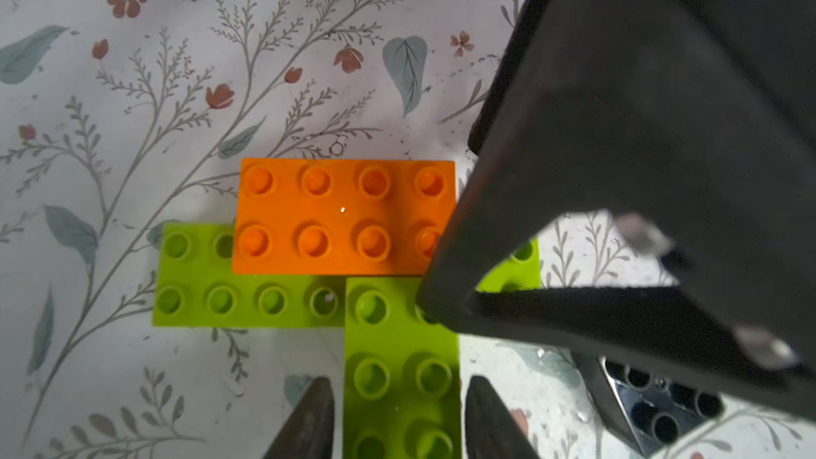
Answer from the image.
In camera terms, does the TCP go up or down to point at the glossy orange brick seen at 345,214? up
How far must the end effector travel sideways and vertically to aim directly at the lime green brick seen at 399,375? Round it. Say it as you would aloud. zero centimetres to the left / one centimetre up
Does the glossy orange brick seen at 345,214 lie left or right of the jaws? left
